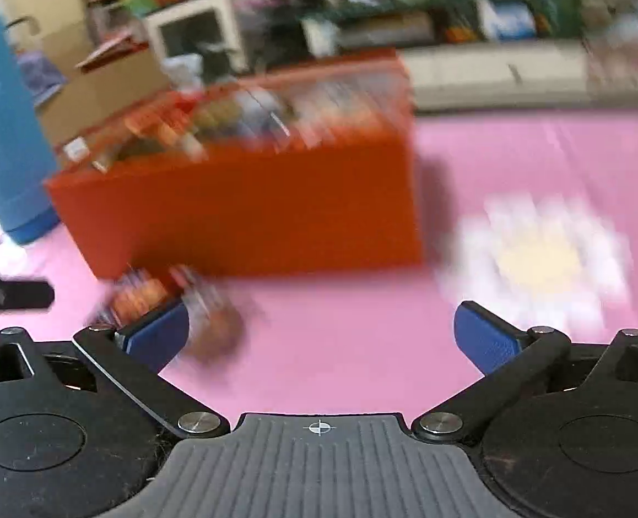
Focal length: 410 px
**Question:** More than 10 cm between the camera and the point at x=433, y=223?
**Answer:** yes

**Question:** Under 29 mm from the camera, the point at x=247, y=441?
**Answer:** no

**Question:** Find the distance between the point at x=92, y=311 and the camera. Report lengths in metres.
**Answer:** The point at x=92, y=311 sits about 0.305 m away.

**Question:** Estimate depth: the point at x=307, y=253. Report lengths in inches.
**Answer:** 10.3 in or so.

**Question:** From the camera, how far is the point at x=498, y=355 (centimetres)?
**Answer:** It's 10.2 cm away.

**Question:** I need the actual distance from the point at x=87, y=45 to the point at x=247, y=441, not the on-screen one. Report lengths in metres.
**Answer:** About 2.619 m.

